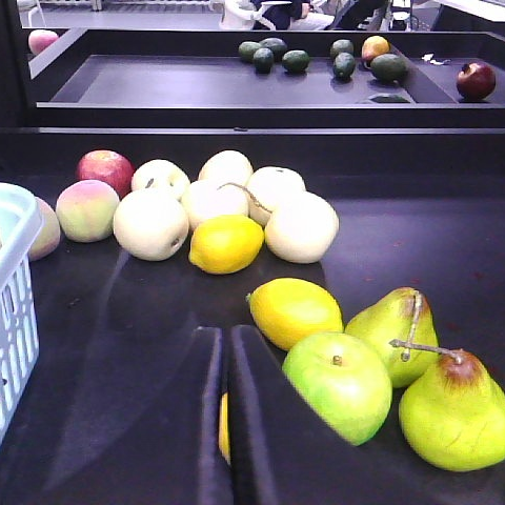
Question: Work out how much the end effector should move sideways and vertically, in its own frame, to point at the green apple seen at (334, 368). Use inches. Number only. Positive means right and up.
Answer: (3.2, -5.9)

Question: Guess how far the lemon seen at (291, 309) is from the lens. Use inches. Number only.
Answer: 17.8

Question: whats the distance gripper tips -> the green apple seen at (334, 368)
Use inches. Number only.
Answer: 10.7

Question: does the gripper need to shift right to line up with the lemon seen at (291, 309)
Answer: yes

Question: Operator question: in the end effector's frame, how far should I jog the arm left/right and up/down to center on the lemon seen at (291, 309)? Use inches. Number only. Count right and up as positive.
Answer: (2.5, -5.9)

